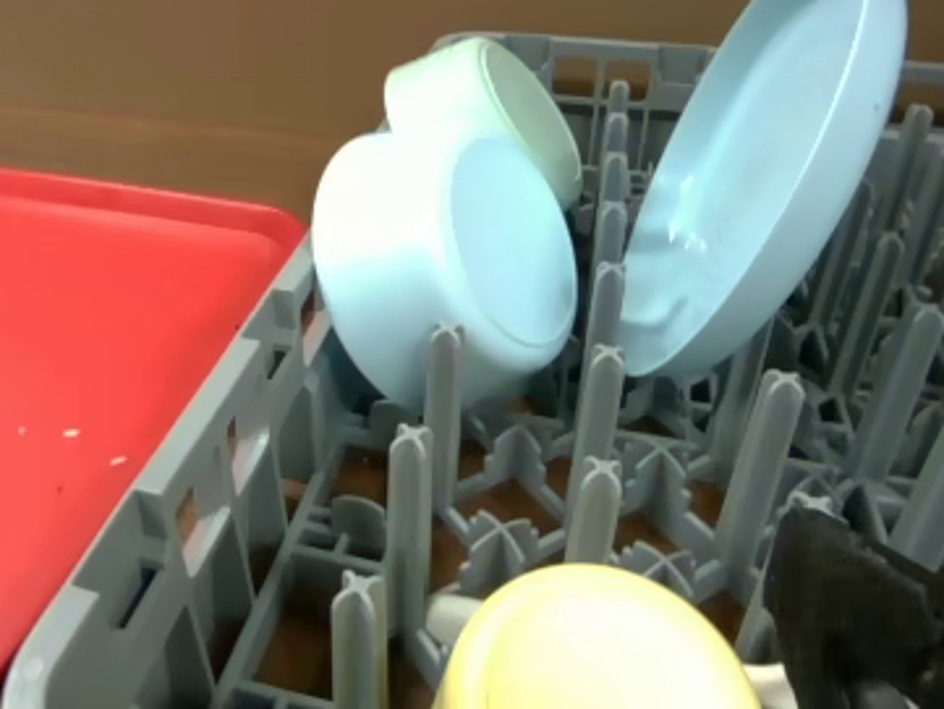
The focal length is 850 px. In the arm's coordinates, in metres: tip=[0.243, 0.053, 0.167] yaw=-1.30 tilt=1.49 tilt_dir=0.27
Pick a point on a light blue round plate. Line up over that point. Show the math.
Light blue round plate: pixel (759, 171)
Where the gripper would land: below the picture
Error right in the picture ≈ 0.169 m
Error up in the picture ≈ 0.271 m
Picture right, in the arm's axes = (cos(yaw), sin(yaw)) = (cos(-1.30), sin(-1.30)) = (0.267, -0.964)
Picture up, in the arm's axes = (-sin(yaw), cos(yaw)) = (0.964, 0.267)
Move = error right × picture right + error up × picture up = 0.169 × (0.267, -0.964) + 0.271 × (0.964, 0.267) = (0.306, -0.091) m
New position = tip + move = (0.243, 0.053) + (0.306, -0.091) = (0.549, -0.038) m
Length of the move = √(0.306² + (-0.091)²) = 0.319 m
Already lined up (within 0.02 m)? 0.319 ≥ 0.02, so no
